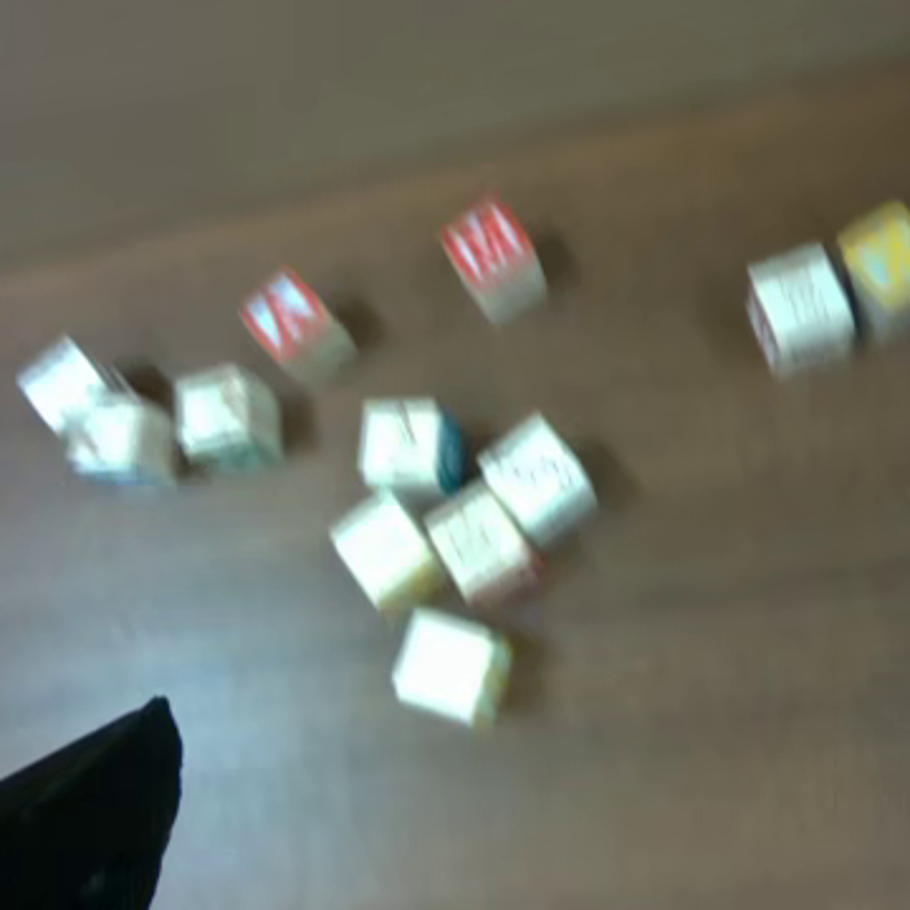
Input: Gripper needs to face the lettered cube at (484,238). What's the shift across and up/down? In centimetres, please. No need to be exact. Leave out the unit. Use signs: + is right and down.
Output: [-4, -1]
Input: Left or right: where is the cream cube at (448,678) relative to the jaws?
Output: left
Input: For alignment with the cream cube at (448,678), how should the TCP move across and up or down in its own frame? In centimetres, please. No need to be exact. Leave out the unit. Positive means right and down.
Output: [-4, 12]
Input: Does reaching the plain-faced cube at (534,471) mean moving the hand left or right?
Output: left
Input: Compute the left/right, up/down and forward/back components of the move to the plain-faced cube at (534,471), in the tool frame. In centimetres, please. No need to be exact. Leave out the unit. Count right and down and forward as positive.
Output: [-2, 6, 21]
